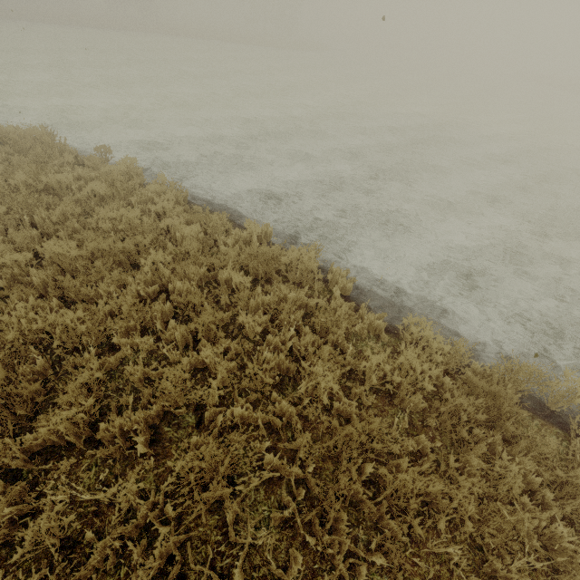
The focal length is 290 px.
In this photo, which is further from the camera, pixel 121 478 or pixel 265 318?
pixel 265 318

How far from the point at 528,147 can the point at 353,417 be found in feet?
61.2

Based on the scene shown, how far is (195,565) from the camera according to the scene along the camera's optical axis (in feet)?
8.43

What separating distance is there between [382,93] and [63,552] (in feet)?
95.7

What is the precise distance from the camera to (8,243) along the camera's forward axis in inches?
205

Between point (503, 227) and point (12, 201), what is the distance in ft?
38.3

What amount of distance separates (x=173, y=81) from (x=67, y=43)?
15.7 metres

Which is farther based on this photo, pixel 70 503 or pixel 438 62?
pixel 438 62

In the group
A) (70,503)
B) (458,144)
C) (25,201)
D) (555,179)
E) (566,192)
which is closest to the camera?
(70,503)

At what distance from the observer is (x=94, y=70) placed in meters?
19.4

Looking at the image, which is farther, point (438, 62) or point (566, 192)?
point (438, 62)

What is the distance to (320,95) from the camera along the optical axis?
19828 millimetres

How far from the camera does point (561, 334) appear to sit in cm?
536

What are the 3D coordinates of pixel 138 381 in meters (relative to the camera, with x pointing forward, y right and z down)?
(3.57, -1.87, 1.12)

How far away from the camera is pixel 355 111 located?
56.1 feet

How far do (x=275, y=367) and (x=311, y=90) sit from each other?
923 inches

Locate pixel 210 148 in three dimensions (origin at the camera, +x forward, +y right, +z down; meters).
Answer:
(10.24, -2.80, -5.01)

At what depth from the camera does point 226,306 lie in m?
4.79

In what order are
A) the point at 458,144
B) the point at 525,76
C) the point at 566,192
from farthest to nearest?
1. the point at 525,76
2. the point at 458,144
3. the point at 566,192

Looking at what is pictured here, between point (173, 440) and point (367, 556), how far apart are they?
2.22 m

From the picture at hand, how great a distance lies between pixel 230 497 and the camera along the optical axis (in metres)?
2.68

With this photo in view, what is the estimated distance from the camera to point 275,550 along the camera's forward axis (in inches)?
106
